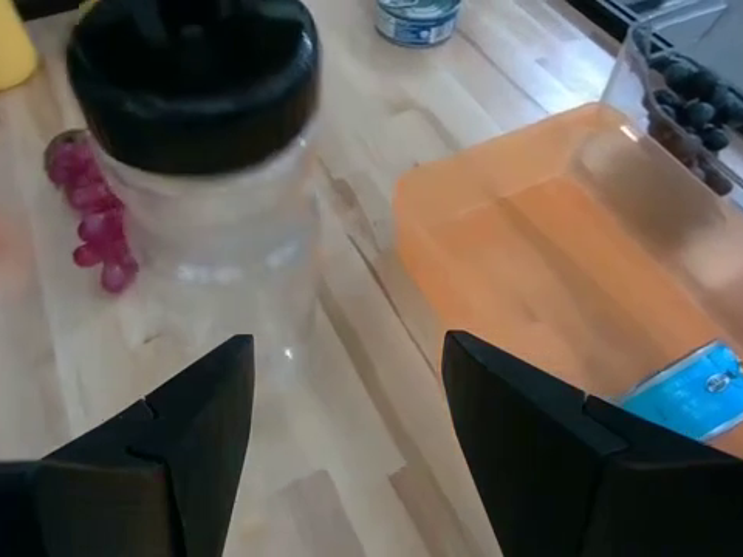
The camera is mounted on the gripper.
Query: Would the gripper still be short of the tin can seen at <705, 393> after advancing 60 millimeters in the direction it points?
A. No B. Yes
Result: B
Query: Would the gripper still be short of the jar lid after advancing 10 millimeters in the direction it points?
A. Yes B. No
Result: A
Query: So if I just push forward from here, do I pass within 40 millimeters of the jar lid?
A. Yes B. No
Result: B
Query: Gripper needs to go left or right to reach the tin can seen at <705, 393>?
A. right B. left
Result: A
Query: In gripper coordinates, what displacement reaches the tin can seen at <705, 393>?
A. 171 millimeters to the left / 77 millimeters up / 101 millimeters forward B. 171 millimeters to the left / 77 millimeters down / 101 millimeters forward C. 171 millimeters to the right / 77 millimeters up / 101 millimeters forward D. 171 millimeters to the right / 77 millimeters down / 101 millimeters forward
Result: D
